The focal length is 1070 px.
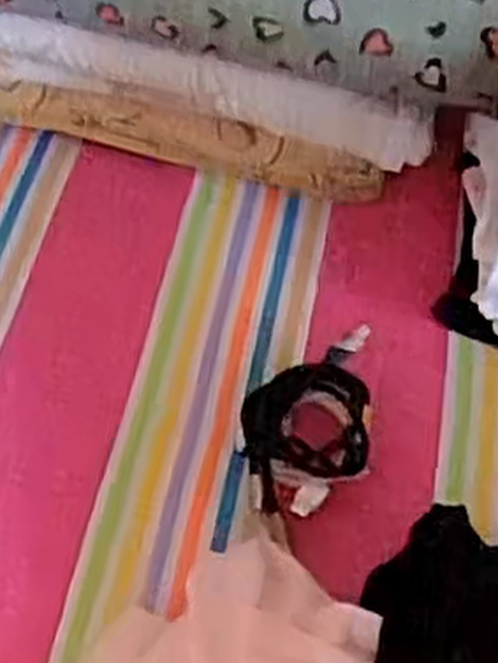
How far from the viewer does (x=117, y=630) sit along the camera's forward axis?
0.657 metres

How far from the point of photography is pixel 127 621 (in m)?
0.656

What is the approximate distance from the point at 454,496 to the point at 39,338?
36.4cm

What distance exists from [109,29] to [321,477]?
0.346 metres

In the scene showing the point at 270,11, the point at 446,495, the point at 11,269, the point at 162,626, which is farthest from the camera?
the point at 11,269

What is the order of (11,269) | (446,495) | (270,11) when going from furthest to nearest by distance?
1. (11,269)
2. (446,495)
3. (270,11)

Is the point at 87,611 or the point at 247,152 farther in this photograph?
the point at 247,152

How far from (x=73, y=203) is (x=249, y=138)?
6.25 inches

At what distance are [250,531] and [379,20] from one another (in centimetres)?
35.3

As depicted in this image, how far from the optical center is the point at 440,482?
0.806 m

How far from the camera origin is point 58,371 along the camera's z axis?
0.919 meters

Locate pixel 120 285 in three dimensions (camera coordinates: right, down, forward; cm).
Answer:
(-10.9, -3.9, 90.8)

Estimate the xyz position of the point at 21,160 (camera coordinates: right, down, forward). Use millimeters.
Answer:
(-183, -138, 855)

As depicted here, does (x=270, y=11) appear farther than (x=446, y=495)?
No

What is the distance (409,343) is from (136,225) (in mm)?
253

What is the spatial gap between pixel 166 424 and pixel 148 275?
21.6 cm

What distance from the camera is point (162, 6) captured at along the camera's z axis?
2.376 feet

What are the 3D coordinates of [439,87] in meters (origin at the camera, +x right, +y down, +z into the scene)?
(0.136, -0.174, 0.748)

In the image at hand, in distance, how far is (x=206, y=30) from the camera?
2.398ft

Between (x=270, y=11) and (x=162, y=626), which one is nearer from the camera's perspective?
(x=162, y=626)

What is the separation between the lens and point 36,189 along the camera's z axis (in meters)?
0.871

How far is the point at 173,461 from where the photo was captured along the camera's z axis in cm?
72.1

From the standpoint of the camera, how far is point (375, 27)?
715mm
